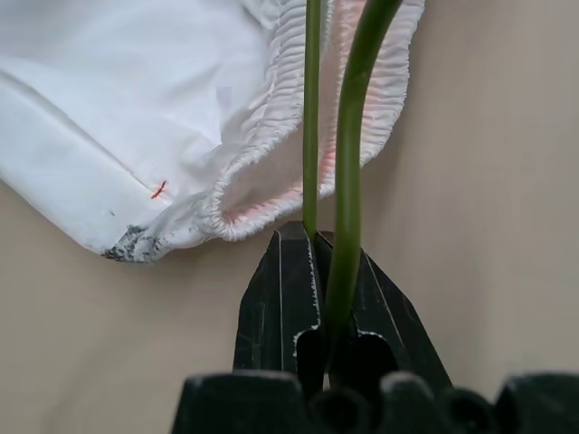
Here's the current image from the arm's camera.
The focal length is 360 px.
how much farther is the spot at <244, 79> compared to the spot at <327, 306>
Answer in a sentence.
The spot at <244, 79> is farther by 3.7 inches.
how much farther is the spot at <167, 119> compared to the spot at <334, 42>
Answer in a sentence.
The spot at <167, 119> is farther by 1.6 inches.
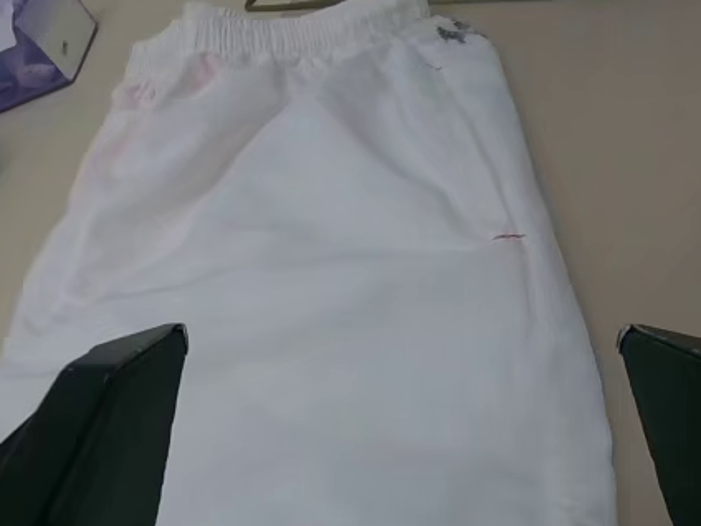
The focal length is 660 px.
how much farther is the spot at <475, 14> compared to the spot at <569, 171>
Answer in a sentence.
The spot at <475, 14> is farther by 4.1 inches.
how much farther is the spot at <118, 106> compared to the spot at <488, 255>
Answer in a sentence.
The spot at <118, 106> is farther by 5.8 inches.
